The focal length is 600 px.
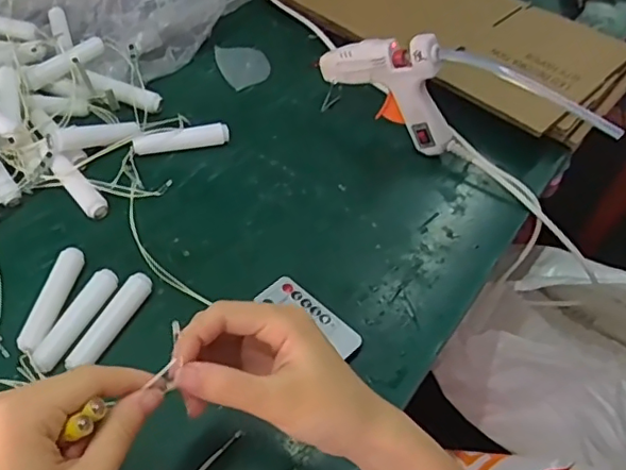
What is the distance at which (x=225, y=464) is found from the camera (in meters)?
0.380

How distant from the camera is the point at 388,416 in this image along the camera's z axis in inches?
12.36

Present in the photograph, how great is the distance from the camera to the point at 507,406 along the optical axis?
731 mm

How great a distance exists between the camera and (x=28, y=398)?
0.237m

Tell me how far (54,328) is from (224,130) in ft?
0.826

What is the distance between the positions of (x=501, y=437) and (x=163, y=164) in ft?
1.760

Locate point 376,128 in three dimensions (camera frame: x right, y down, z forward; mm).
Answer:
(62, -106, 617)

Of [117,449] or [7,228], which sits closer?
[117,449]

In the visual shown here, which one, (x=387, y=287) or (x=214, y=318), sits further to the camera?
(x=387, y=287)

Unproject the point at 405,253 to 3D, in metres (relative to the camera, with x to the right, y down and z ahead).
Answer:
(0.077, 0.017, 0.517)

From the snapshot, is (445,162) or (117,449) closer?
(117,449)

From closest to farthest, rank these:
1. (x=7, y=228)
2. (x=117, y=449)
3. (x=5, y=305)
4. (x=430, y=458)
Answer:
(x=117, y=449)
(x=430, y=458)
(x=5, y=305)
(x=7, y=228)

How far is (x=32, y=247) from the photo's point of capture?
48.4cm

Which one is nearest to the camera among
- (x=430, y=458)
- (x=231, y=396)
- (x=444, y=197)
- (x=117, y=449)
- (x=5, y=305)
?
(x=117, y=449)

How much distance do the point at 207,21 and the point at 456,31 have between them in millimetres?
290

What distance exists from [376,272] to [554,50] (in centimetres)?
36.4

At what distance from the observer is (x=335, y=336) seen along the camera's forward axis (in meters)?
0.450

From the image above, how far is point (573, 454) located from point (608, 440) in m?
0.049

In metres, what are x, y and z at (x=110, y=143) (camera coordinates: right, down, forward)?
(-0.191, -0.086, 0.554)

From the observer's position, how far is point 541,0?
883 millimetres

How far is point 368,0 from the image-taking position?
0.785 m

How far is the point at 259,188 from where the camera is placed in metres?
0.551

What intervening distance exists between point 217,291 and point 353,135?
239 mm
